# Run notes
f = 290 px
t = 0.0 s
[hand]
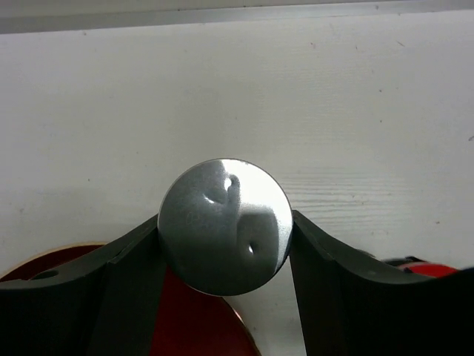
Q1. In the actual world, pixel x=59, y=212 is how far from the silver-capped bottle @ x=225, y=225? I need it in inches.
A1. 9.4

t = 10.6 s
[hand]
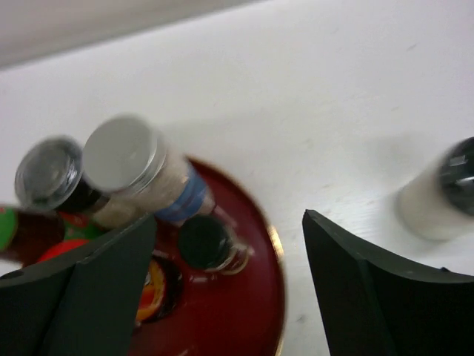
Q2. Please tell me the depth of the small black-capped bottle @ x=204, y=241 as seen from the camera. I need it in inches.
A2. 8.5

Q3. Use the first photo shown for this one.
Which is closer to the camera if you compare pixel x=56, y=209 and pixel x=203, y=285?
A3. pixel x=203, y=285

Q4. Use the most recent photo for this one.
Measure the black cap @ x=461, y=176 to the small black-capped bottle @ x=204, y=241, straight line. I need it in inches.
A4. 7.2

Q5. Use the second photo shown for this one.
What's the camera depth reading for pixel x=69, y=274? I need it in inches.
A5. 3.0

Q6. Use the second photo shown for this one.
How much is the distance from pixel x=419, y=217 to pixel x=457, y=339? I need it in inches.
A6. 9.3

